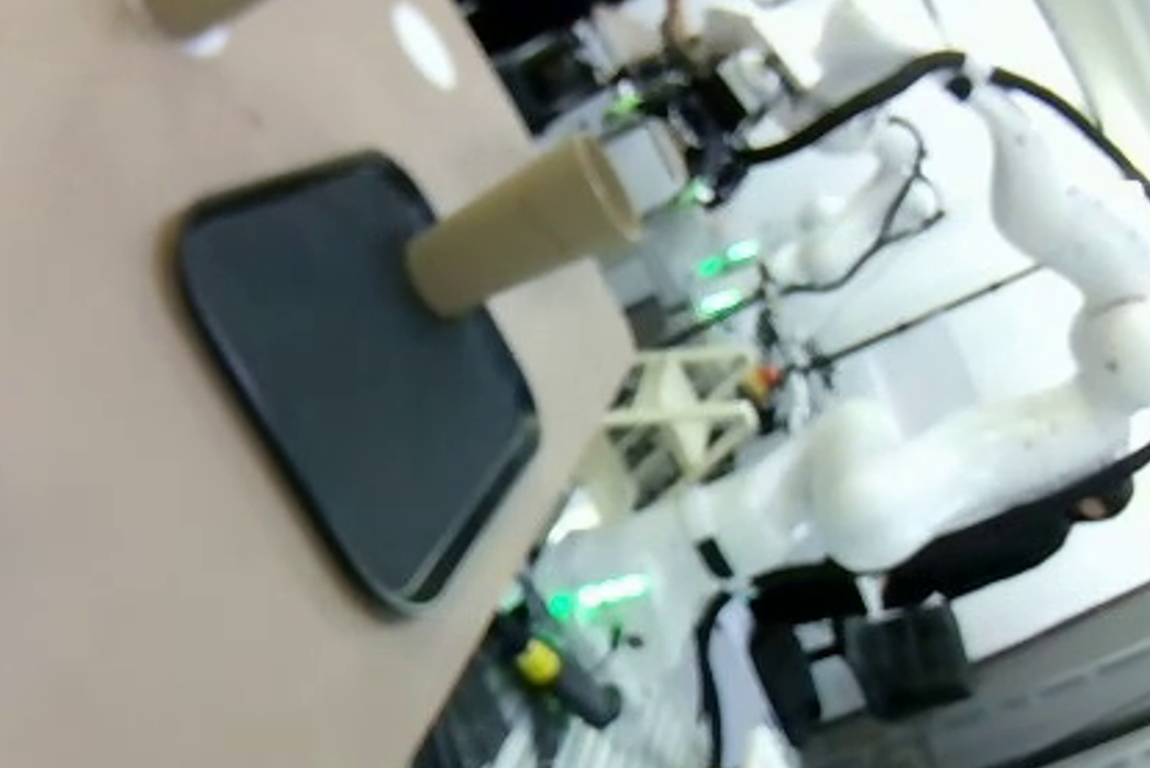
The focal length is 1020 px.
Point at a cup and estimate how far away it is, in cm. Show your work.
Position in the image: (561, 209)
Edges: (493, 187), (538, 276)
Apparent size = sqrt((538 - 493)^2 + (276 - 187)^2) = 100 px
True size ≈ 7.1 cm
Distance from the camera = focal length * true size / apparent size = 1020 * 7.1 / 100 = 72.4 cm
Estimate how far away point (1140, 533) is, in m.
3.629
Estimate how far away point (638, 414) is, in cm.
223.1
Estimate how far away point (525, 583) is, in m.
1.039
